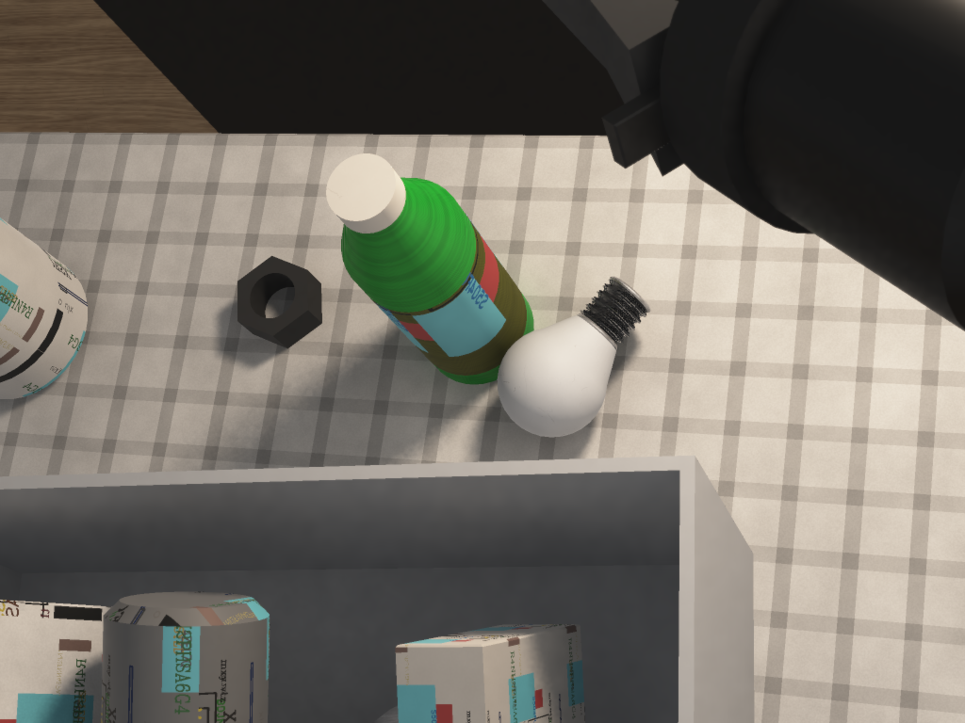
how far apart the nut seen at 263,290 and the bulb seen at 568,363
Options: 7.4 inches | 30.8 inches | 15.1 inches
7.4 inches

the camera and the bulb seen at 568,363 less than 10 inches apart?
Options: Yes | No
No

depth from camera for the bottle seen at 427,268
Options: 28.2 inches | 15.3 inches
28.2 inches

